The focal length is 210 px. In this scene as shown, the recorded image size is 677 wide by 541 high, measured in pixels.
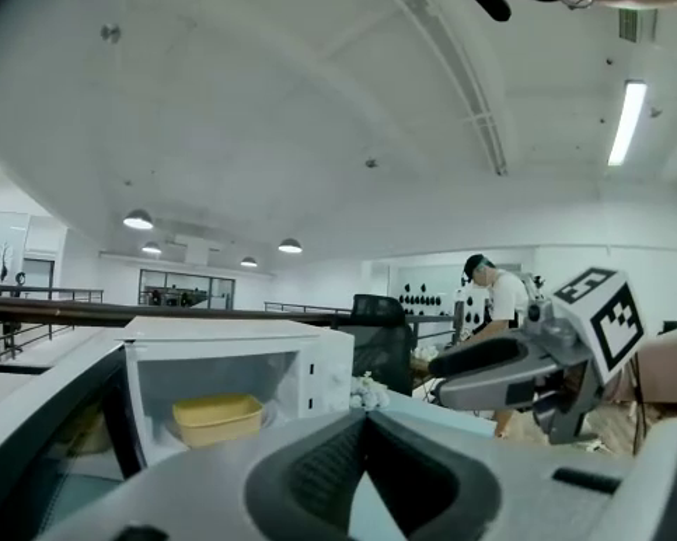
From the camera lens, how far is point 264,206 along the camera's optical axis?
199.47 inches

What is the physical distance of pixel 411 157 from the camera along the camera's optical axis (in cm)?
323.1

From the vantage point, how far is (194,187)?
4.136 m

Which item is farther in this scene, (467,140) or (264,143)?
(264,143)

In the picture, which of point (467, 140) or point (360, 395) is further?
point (467, 140)

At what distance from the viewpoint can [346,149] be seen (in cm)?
325.5

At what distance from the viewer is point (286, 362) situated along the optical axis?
43.4cm

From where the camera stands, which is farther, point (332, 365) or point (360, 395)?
point (360, 395)

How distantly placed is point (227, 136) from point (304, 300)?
421.7 cm

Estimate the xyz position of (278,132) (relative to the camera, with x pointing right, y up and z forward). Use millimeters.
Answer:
(-928, 2064, 2967)

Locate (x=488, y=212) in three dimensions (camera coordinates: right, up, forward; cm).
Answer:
(236.6, 102.8, 291.3)

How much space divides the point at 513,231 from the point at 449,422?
3367 millimetres

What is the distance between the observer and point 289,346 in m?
0.391

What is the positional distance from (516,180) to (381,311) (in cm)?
340.4

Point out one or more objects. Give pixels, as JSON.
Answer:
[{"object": "container", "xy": [217, 418]}]

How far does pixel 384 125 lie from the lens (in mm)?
2692

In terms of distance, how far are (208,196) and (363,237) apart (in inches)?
143.54

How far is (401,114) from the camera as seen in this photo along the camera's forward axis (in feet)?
8.037
